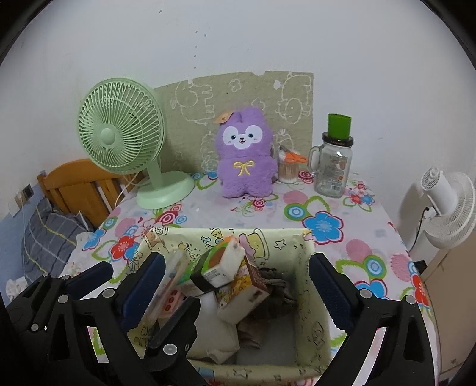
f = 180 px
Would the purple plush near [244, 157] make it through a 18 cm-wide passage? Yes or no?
yes

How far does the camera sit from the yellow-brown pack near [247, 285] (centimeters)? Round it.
14

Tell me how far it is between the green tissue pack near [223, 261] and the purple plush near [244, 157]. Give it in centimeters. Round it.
27

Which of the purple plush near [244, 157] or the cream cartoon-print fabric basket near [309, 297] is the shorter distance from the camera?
cream cartoon-print fabric basket

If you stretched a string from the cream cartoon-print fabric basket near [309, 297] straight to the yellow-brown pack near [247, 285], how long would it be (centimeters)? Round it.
6

